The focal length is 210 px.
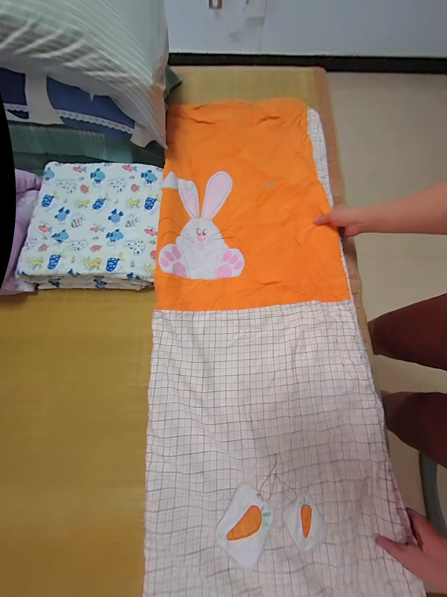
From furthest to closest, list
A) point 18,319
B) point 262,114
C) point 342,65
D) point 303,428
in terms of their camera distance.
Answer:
1. point 342,65
2. point 262,114
3. point 18,319
4. point 303,428

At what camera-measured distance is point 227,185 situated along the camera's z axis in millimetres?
625

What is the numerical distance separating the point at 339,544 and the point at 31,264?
33.90 inches

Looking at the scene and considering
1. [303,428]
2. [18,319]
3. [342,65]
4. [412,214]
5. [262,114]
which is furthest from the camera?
[342,65]

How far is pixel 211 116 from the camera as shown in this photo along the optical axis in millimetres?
672

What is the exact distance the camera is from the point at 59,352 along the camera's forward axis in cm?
51.4

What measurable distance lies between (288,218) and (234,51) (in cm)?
195.1

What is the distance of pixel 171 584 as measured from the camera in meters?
0.377

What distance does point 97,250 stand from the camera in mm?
488

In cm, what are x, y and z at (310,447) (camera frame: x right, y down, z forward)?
(18.5, 31.5, 44.0)

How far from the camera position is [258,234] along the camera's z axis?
1.854ft

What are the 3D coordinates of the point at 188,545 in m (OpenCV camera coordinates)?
(-0.066, 0.457, 0.385)

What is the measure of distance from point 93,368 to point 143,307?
0.185 meters

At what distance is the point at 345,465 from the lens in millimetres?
428

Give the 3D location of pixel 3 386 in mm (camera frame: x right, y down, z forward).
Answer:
(-520, 207, 491)

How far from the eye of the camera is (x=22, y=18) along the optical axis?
0.363 meters

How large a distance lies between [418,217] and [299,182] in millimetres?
325

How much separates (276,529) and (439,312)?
57.9cm

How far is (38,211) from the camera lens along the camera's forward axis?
0.535 meters

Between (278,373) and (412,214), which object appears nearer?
(412,214)

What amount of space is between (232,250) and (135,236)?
0.247 metres

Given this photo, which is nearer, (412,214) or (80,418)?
(412,214)

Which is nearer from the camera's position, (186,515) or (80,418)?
(186,515)
